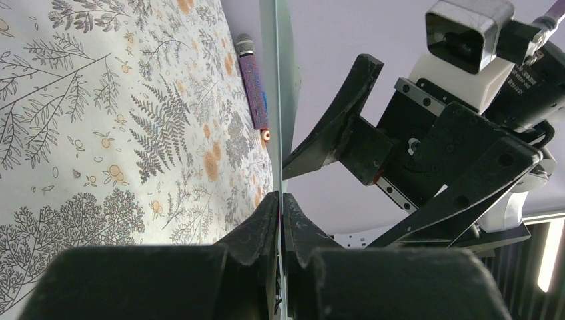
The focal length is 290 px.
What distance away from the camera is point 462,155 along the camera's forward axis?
0.191m

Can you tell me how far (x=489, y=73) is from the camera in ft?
0.603

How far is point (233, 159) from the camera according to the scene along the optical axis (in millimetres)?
537

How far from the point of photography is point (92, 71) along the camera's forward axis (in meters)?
0.240

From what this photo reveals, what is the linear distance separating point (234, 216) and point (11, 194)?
34.4 cm

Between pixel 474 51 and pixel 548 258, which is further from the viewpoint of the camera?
pixel 548 258

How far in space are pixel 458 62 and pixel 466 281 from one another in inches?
8.13

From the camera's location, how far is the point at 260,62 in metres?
0.748

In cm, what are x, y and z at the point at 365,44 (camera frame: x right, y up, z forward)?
(20.4, 29.7, 71.3)

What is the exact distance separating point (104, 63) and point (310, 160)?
8.05 inches

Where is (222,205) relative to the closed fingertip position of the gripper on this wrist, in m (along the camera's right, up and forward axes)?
(-0.094, -0.047, 0.297)

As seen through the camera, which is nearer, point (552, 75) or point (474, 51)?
point (474, 51)

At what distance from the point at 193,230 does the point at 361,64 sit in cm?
26.5

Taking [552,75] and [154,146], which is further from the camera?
[154,146]

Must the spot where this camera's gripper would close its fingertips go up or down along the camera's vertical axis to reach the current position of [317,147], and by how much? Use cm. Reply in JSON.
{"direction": "up", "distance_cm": 3.2}

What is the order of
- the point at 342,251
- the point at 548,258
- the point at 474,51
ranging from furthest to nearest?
the point at 548,258
the point at 474,51
the point at 342,251

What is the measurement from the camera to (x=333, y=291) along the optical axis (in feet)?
0.106

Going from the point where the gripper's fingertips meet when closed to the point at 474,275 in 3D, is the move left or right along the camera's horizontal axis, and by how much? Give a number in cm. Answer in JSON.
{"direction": "right", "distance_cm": 2.3}

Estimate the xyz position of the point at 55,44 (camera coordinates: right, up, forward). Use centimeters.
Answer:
(-17.1, 8.9, 21.2)

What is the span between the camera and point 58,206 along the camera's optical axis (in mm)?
188

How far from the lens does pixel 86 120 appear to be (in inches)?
8.80

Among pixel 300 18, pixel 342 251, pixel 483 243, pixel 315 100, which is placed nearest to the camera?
pixel 342 251

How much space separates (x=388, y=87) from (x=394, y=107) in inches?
22.78

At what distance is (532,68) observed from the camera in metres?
0.208

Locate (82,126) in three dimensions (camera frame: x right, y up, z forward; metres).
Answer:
(-0.156, 0.028, 0.220)

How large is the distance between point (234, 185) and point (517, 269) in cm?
400.9

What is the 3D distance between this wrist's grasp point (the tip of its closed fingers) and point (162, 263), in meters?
0.118
